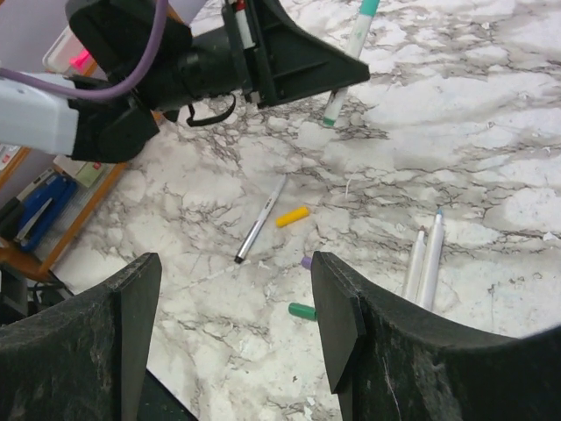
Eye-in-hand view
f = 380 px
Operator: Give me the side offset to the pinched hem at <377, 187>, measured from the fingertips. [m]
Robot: not in frame
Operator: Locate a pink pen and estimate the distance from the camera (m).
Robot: not in this picture
Operator: Distance the end effector must still advance to come level with the grey pen at <261, 219>? [m]
Robot: 0.212
Operator: Point to the yellow-orange cap.
Robot: <292, 216>
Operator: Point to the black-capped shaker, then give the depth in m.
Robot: no black-capped shaker in this image
